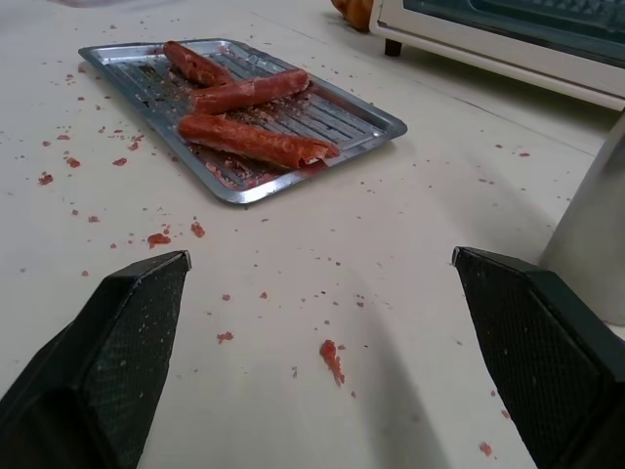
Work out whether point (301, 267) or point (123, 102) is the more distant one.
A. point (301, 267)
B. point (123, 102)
B
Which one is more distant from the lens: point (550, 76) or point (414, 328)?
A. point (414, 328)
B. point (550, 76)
B
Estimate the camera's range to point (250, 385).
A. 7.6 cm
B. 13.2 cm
B
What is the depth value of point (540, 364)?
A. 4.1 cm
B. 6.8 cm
B
